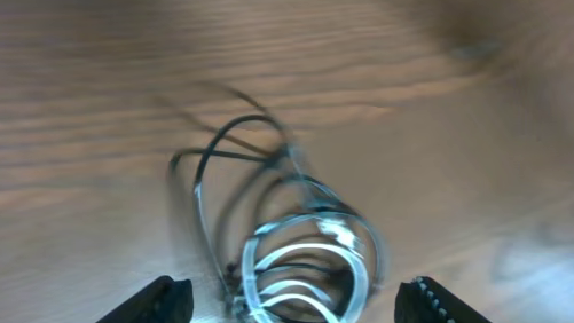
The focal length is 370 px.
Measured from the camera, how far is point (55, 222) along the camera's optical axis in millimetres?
265

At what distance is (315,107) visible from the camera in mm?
351

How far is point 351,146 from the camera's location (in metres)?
0.36

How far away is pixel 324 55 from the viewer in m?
0.36

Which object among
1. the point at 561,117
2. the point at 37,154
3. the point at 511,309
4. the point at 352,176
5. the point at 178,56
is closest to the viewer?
the point at 37,154

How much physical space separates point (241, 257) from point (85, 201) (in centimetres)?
12.6

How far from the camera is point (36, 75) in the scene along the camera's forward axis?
27.0cm

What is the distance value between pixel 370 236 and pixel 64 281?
0.26 meters

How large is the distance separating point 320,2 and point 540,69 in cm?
32.4

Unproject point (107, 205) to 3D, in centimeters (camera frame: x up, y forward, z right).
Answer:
(-3.3, 27.9, -13.4)

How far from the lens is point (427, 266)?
0.38 metres

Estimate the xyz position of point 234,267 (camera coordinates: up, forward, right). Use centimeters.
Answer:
(-8.8, 30.8, -4.4)

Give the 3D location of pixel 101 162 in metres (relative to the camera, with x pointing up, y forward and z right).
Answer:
(0.000, 0.280, -0.138)

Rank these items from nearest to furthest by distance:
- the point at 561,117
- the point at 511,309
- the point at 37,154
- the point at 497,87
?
the point at 37,154 → the point at 511,309 → the point at 497,87 → the point at 561,117

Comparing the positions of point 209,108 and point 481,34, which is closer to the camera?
point 209,108

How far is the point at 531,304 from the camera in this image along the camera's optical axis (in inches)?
16.98

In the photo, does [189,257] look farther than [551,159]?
No

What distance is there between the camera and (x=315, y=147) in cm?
34.7

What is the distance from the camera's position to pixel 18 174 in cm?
26.0

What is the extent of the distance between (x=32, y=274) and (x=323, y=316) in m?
0.23

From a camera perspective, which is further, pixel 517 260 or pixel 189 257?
pixel 517 260

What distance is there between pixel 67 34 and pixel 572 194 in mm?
594

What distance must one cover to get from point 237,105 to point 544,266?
1.381ft
